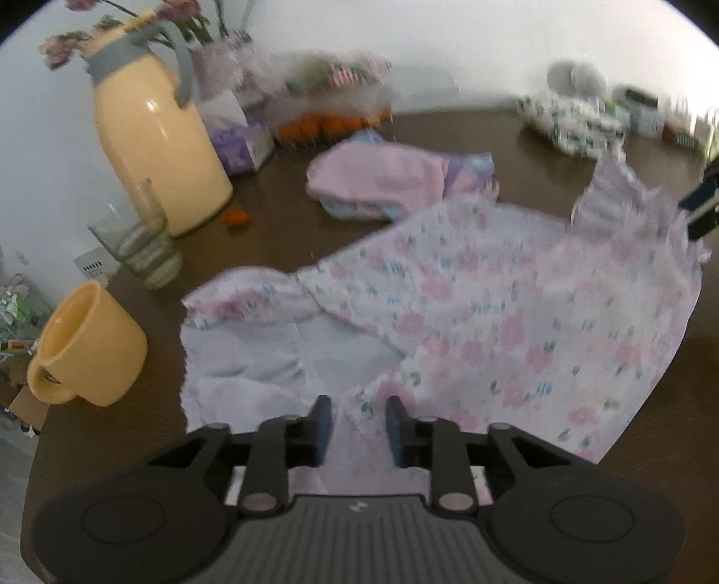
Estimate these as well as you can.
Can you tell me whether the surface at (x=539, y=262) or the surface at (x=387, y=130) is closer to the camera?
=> The surface at (x=539, y=262) is closer.
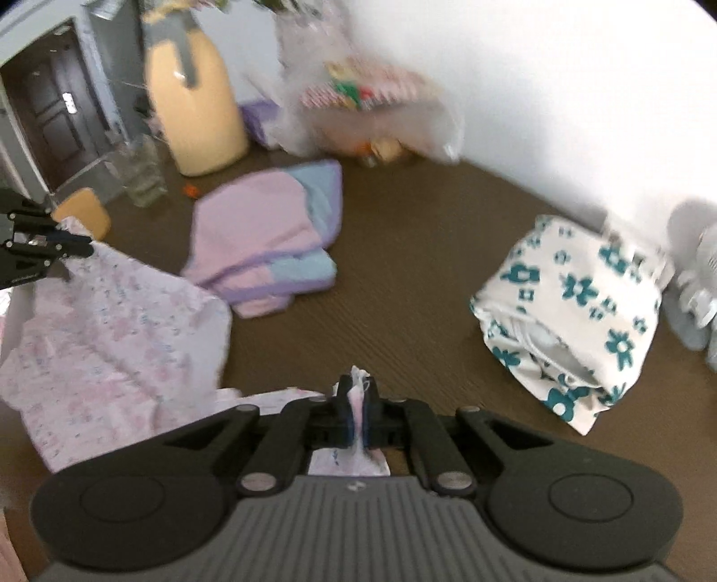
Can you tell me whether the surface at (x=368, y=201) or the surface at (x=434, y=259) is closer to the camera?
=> The surface at (x=434, y=259) is closer.
